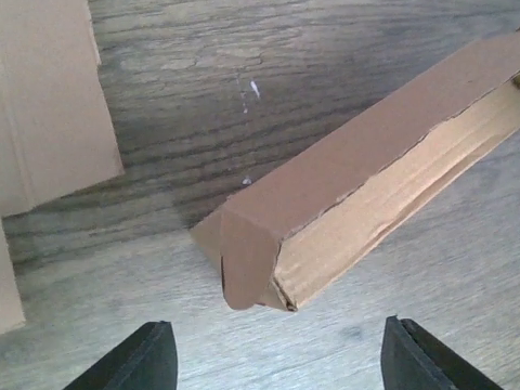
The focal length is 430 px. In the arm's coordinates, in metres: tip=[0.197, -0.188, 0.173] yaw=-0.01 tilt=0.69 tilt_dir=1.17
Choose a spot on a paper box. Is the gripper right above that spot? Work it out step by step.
Paper box: pixel (286, 235)
Spot straight below the gripper: (196, 302)
Error right in the picture ≈ 0.015 m
Error up in the picture ≈ 0.028 m
Picture right, in the arm's axes = (cos(yaw), sin(yaw)) = (cos(-0.01), sin(-0.01)) = (1.000, -0.010)
Picture up, in the arm's axes = (-sin(yaw), cos(yaw)) = (0.010, 1.000)
Move = error right · picture right + error up · picture up = 0.015 · (1.000, -0.010) + 0.028 · (0.010, 1.000) = (0.015, 0.028) m
Goal = tip + move = (0.197, -0.188) + (0.015, 0.028) = (0.212, -0.160) m
Length of the move = √(0.015² + 0.028²) = 0.032 m
Lined up (within 0.02 m)? 0.032 ≥ 0.02, so no
